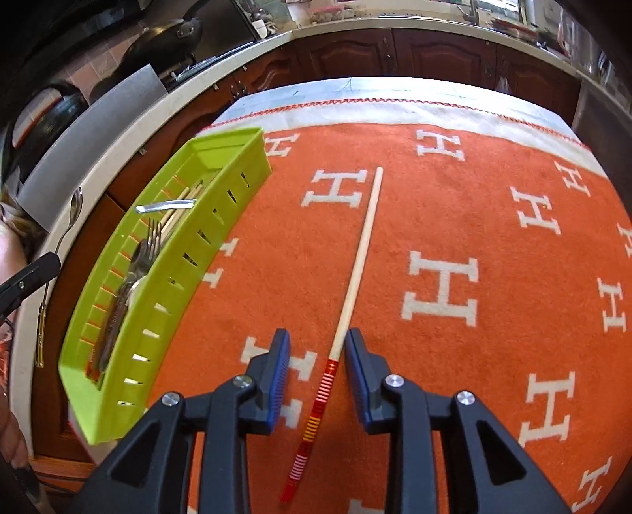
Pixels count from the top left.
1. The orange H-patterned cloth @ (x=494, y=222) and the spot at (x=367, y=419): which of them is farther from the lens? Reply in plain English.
Of the orange H-patterned cloth @ (x=494, y=222) and the spot at (x=367, y=419), the camera is farther from the orange H-patterned cloth @ (x=494, y=222).
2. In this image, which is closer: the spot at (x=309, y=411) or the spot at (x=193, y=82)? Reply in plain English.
Looking at the spot at (x=309, y=411) and the spot at (x=193, y=82), what sits nearer the lens is the spot at (x=309, y=411).
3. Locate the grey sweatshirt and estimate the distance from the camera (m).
I can't find the grey sweatshirt in this picture.
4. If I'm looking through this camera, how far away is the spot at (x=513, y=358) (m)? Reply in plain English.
The spot at (x=513, y=358) sits 0.097 m from the camera.
